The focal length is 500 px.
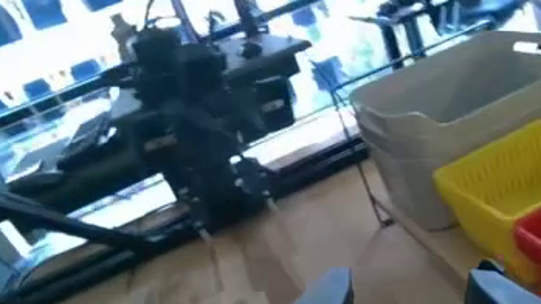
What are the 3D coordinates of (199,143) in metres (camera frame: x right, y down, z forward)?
(-0.076, -0.008, 0.587)

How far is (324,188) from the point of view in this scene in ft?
2.590

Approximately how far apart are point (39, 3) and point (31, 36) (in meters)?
0.227

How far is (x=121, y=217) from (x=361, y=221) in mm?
470

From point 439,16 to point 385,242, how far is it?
2389mm

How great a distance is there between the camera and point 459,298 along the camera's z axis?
0.433m

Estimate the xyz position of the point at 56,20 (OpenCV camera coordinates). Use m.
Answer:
(-1.448, -0.893, 3.907)

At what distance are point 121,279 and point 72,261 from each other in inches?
5.15

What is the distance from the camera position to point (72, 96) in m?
3.998

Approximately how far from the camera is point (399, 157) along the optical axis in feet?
1.447

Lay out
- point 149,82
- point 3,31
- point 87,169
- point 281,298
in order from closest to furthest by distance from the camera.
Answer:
point 281,298 < point 149,82 < point 87,169 < point 3,31

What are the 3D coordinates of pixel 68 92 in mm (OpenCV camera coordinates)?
(-1417, -414, 3992)

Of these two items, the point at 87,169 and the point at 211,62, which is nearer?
the point at 211,62

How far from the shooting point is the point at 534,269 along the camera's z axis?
0.314 m

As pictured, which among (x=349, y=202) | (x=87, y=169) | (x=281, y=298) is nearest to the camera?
(x=281, y=298)

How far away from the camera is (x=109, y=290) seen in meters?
0.753

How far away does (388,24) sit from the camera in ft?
8.238

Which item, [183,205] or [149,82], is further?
[183,205]

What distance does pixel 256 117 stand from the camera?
60.3 centimetres

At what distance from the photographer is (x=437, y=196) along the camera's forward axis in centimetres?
44.3

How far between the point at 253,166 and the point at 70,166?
1.798 ft

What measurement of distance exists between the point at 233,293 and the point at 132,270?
0.780 feet

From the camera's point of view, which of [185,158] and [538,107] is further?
[185,158]
